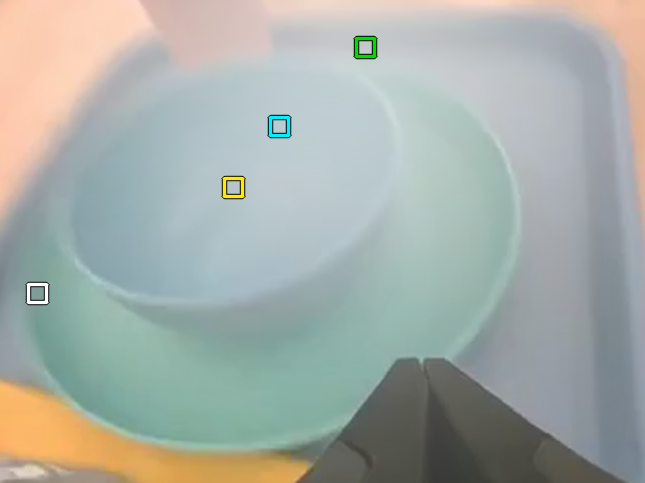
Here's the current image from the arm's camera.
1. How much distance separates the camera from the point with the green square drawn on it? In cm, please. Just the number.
45.7
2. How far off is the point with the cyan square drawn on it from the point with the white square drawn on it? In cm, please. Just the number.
15.0
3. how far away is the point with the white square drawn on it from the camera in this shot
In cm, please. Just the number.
32.4
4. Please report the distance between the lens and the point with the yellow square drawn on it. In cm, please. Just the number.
33.3
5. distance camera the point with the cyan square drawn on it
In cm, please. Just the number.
32.1
